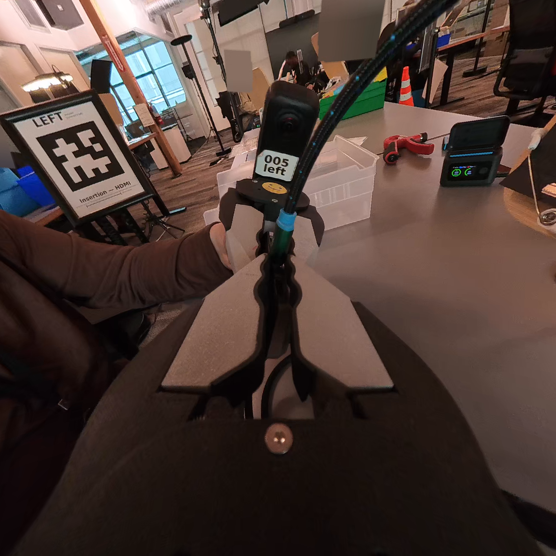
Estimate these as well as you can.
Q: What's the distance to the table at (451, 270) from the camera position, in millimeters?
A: The depth is 286 millimeters.
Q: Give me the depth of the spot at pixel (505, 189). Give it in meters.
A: 0.233 meters or so.
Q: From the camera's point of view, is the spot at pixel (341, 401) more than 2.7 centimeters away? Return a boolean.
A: true
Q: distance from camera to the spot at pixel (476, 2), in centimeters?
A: About 400.7 centimeters from the camera.
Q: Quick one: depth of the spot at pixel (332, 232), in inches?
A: About 16.4 inches.
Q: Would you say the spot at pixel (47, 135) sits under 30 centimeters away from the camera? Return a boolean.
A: false
